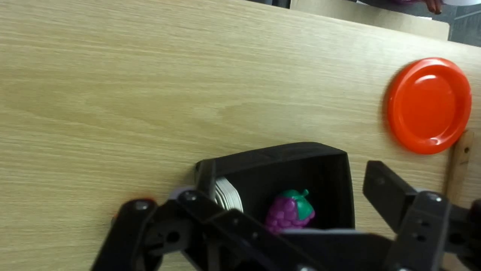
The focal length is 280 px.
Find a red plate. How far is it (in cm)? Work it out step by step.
Position in the image: (430, 105)
Endpoints: (405, 149), (449, 61)
Apparent size = √((449 − 405)² + (149 − 61)²) = 98 px
Actual size ≈ 13.4 cm
Distance = focal length × actual size ÷ apparent size = 280 × 13.4 ÷ 98 = 38.3 cm
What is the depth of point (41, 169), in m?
0.296
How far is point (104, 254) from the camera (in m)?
0.083
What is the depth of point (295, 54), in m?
0.342
